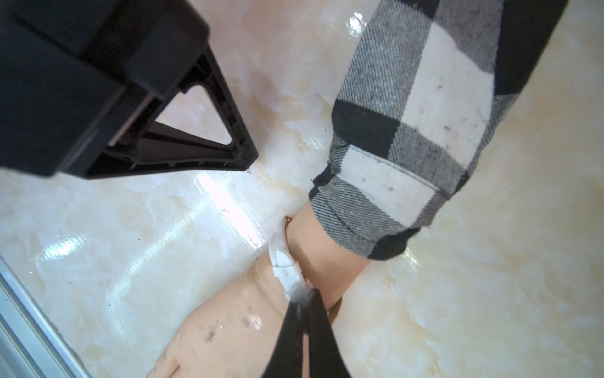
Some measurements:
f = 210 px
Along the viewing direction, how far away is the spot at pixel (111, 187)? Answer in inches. 6.7 inches
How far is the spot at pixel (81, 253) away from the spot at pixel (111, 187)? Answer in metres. 0.062 metres
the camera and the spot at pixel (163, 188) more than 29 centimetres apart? nope
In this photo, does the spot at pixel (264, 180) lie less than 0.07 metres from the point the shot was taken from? nope
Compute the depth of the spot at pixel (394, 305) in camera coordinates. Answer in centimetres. 14.5 centimetres
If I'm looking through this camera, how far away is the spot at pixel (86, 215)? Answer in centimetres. 17.5 centimetres
